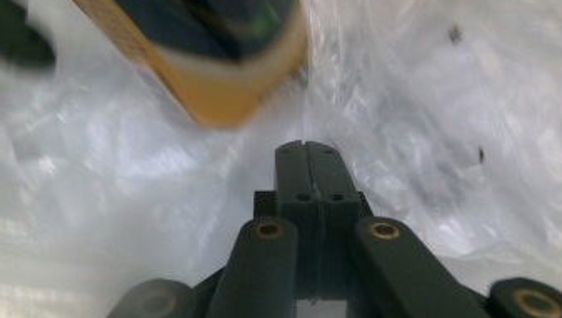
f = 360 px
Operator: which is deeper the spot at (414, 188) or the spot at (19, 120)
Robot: The spot at (19, 120).
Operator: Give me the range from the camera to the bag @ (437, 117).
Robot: 13.1 centimeters.
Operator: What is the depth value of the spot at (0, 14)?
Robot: 11.9 centimeters.
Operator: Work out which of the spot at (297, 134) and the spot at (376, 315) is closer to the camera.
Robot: The spot at (376, 315).
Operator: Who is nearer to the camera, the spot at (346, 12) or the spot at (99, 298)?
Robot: The spot at (99, 298).
